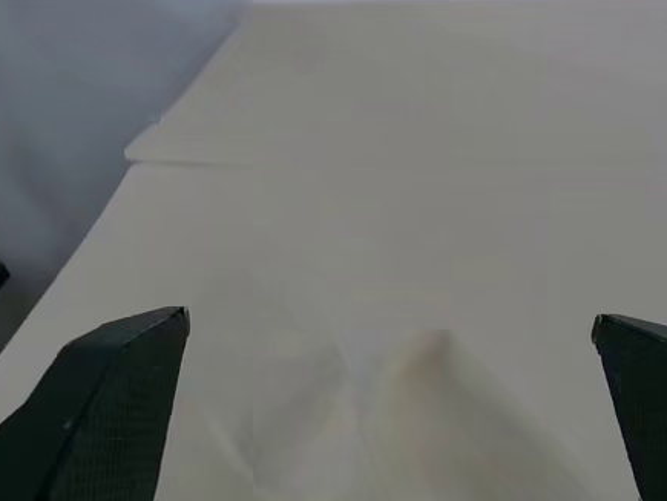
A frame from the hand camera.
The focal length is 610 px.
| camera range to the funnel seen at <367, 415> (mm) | 168 |
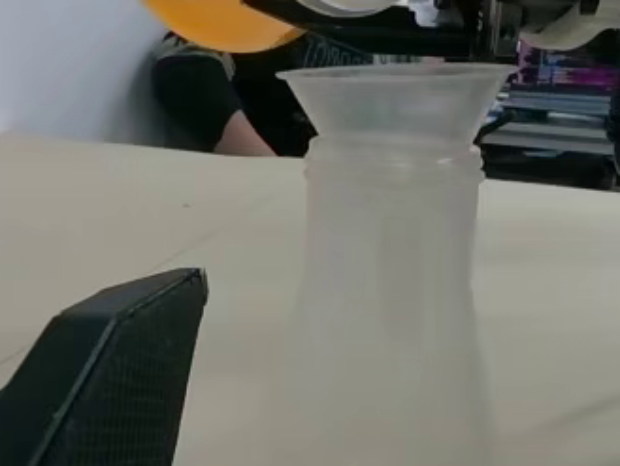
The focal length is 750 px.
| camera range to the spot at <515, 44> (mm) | 223 |
